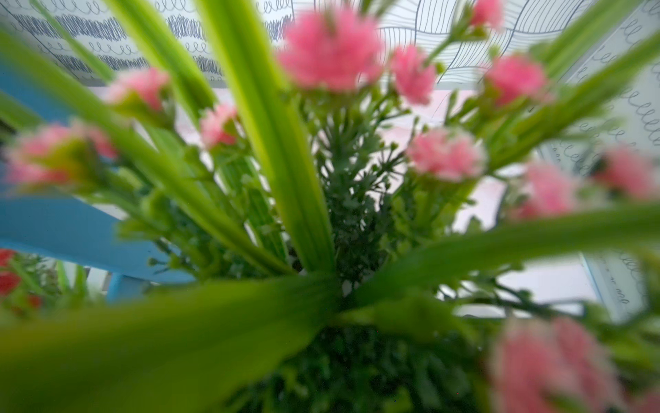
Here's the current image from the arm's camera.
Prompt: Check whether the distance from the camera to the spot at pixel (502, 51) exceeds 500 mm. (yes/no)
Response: no

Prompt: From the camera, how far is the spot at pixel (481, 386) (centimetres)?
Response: about 4.8 cm

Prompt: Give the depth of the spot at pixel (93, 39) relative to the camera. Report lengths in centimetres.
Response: about 35.7 cm

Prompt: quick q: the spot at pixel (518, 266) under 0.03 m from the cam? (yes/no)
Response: no

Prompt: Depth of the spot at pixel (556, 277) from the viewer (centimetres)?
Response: about 24.9 cm

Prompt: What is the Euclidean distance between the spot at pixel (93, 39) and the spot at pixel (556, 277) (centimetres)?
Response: about 69.4 cm

